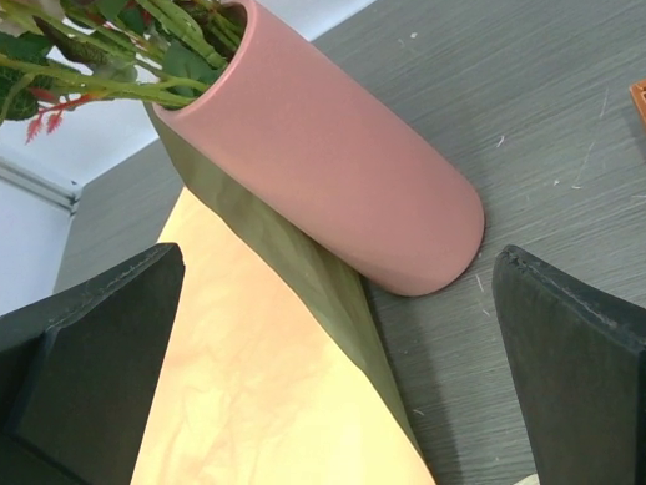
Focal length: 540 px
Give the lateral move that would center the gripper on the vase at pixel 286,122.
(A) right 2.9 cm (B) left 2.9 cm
B
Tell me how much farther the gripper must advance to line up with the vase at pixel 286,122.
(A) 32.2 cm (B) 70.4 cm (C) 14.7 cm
C
